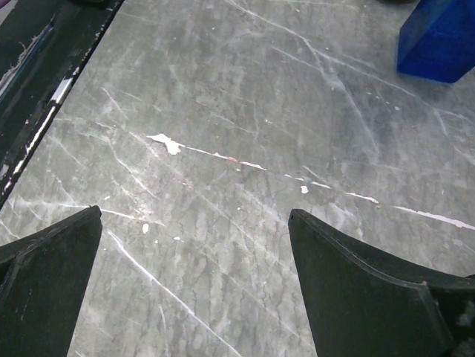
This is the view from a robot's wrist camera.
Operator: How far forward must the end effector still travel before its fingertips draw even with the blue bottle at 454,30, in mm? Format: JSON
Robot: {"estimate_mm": 188}
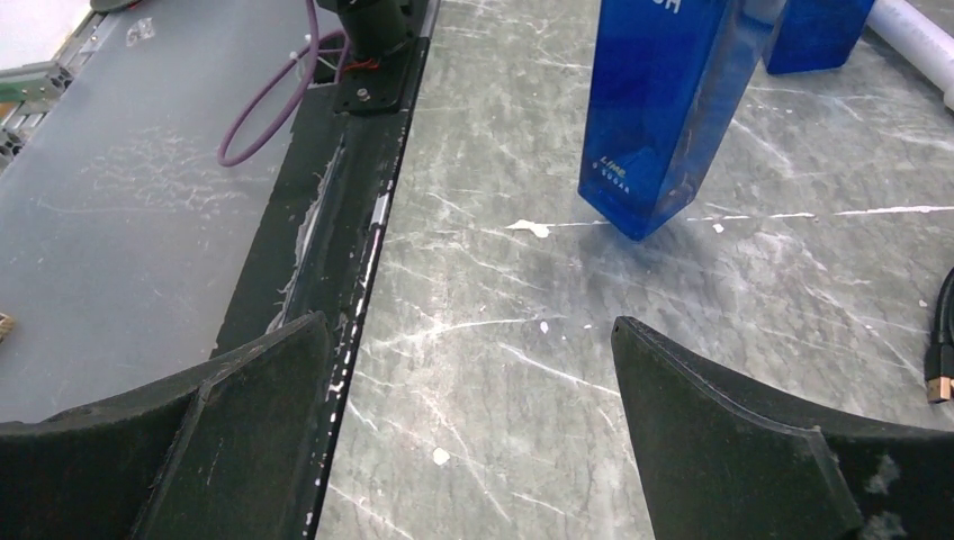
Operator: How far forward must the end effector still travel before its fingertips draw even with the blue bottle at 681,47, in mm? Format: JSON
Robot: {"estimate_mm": 125}
